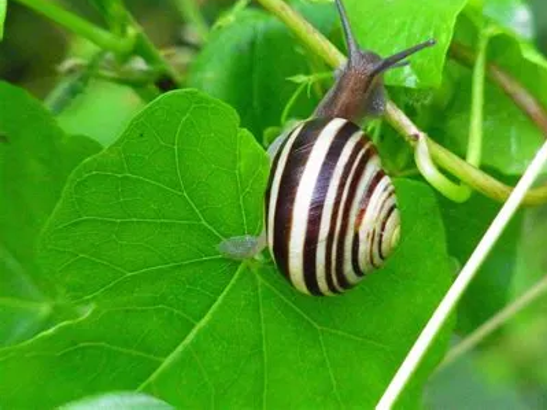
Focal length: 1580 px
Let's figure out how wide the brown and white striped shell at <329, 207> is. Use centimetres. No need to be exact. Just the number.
2
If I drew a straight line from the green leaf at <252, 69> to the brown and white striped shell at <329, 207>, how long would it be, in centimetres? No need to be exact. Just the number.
3
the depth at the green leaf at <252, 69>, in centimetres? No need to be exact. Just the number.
20
